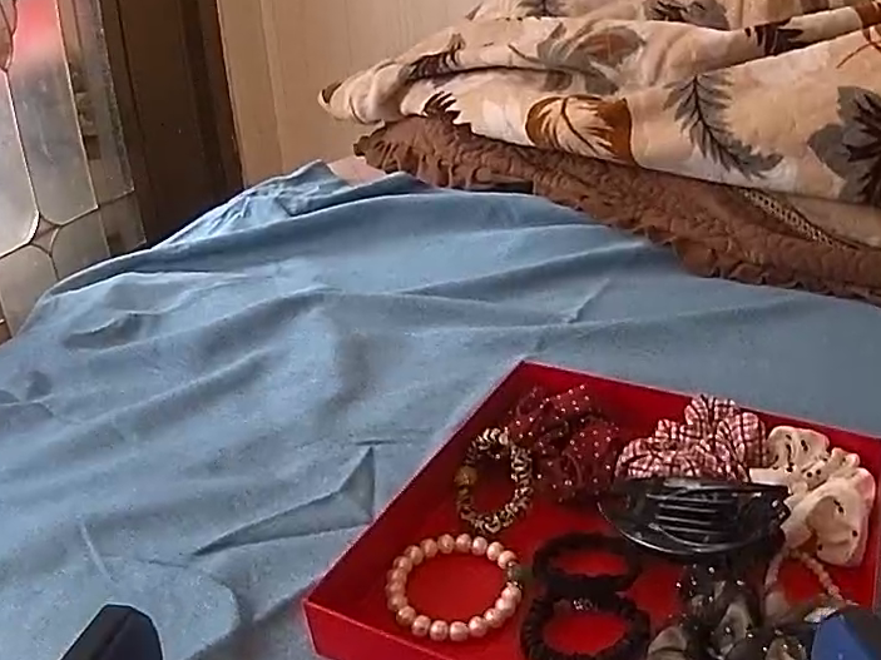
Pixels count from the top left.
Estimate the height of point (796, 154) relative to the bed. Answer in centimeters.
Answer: 12.1
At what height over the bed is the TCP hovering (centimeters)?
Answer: 18.1
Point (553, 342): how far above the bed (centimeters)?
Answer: 0.0
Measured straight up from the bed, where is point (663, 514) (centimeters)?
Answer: 2.3
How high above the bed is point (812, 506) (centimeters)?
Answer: 3.4
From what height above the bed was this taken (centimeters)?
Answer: 27.9
